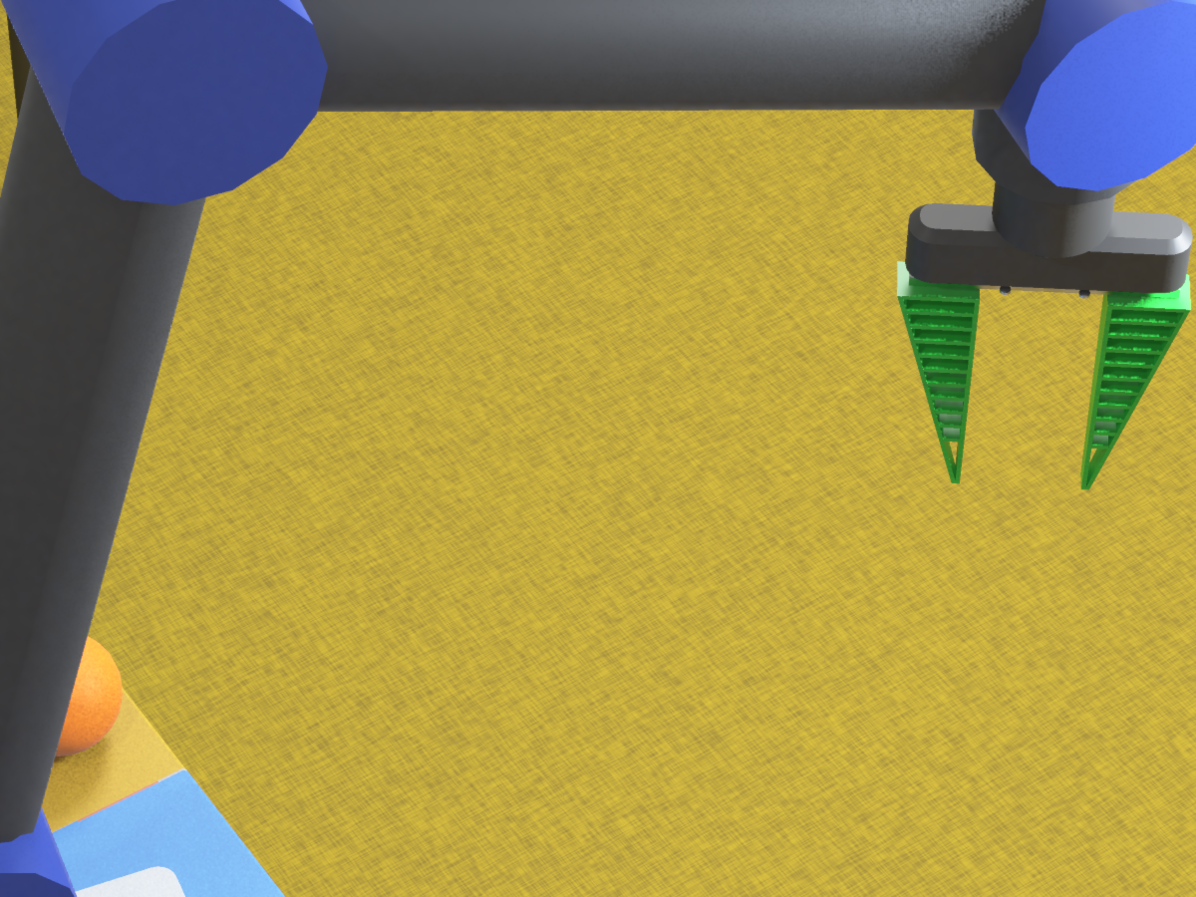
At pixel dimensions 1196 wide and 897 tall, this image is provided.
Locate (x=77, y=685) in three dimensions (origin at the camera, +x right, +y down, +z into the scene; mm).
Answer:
(-253, 115, 2008)

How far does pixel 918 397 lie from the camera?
3.38m

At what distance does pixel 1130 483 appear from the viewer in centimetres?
332.2

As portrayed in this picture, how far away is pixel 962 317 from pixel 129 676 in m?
1.47

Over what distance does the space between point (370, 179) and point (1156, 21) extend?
6.464ft

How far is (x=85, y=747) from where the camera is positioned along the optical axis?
2.03 metres

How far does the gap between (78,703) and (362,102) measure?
585mm

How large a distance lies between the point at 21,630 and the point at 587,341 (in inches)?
71.05

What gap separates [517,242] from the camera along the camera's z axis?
349.3 centimetres

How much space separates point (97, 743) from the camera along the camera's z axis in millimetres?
2037

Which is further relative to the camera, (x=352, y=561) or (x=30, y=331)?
(x=352, y=561)

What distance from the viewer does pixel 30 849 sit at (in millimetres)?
1727

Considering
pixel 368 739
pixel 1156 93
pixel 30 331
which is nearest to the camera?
pixel 30 331

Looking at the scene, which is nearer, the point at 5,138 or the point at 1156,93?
the point at 1156,93

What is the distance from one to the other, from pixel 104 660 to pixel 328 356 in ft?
4.54

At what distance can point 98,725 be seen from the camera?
2.02 m

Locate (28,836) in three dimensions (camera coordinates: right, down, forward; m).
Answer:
(-0.239, 0.163, 1.734)

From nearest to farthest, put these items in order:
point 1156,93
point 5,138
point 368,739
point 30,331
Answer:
point 30,331 < point 1156,93 < point 368,739 < point 5,138

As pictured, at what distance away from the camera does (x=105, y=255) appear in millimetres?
1507

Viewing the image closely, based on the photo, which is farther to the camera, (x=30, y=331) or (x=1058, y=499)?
(x=1058, y=499)

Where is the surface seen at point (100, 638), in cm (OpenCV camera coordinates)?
(-38.3, 14.6, 318.1)

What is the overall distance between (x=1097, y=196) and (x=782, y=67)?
7.51 inches

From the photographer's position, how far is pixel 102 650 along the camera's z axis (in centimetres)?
203.1
